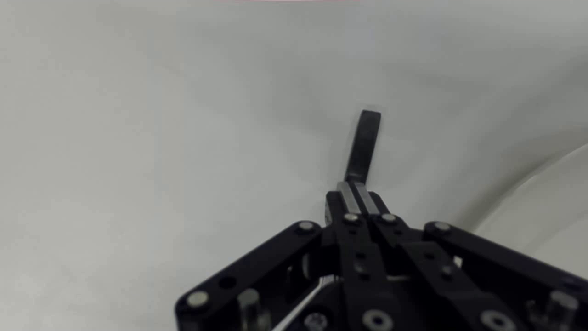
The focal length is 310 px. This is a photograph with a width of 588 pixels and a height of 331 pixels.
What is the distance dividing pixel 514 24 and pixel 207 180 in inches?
6.88

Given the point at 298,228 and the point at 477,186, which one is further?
the point at 477,186

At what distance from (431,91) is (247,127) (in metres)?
0.097

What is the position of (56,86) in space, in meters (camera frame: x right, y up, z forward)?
(-0.127, 0.043, 0.172)

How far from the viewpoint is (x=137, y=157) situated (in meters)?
0.179

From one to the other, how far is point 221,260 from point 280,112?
0.319 ft

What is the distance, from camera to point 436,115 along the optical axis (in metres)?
0.164

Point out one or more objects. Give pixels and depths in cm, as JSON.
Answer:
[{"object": "thin knife", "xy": [364, 146], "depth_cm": 16.8}]

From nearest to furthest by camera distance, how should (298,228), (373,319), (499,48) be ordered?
(373,319) < (298,228) < (499,48)

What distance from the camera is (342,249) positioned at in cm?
9.8

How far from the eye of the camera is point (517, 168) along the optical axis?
166 mm

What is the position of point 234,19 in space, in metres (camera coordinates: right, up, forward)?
(-0.027, 0.073, 0.158)

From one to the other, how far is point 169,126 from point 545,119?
7.76 inches

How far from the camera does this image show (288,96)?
0.543 ft

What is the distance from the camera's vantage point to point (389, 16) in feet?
0.503

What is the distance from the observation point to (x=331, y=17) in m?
0.155

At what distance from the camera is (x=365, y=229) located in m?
0.114

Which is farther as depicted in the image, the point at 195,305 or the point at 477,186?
the point at 477,186
